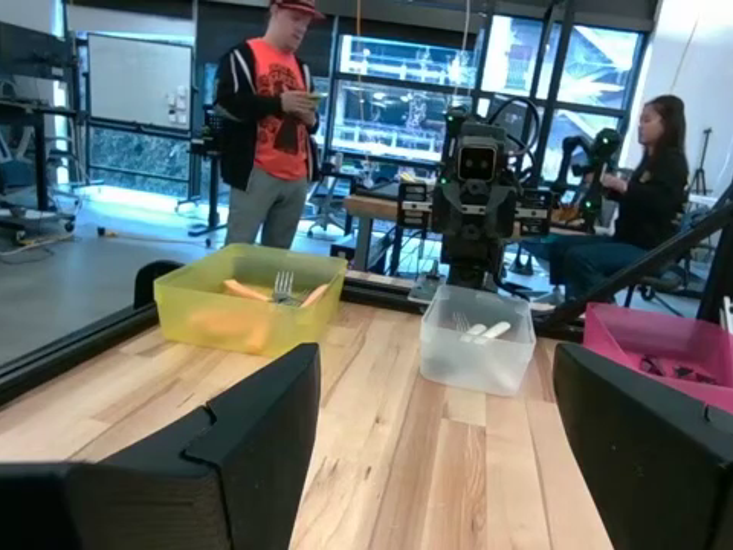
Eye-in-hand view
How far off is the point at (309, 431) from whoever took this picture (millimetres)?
96 mm
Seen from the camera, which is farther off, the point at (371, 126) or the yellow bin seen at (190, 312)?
The point at (371, 126)
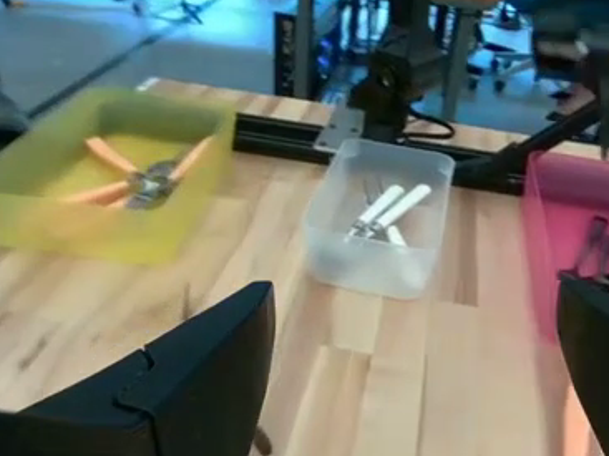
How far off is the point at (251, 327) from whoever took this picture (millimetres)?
91 mm
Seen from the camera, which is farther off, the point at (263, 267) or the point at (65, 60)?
The point at (65, 60)
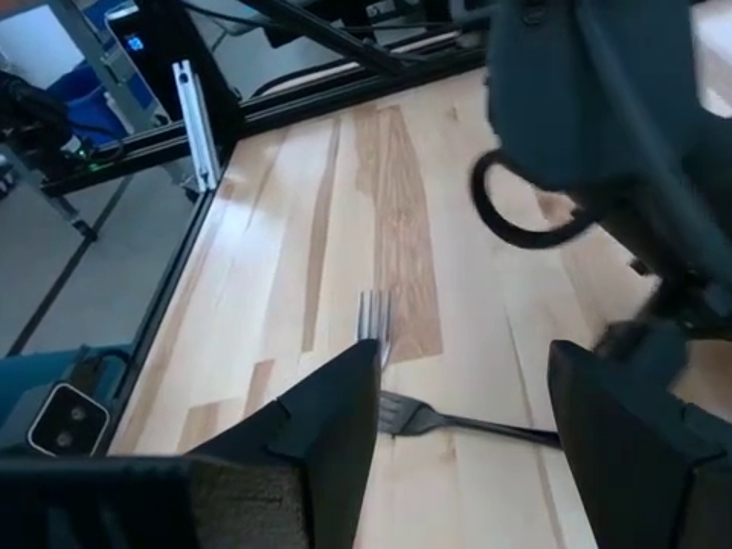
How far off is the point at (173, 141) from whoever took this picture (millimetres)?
689 mm
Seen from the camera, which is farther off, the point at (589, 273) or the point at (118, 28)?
The point at (118, 28)
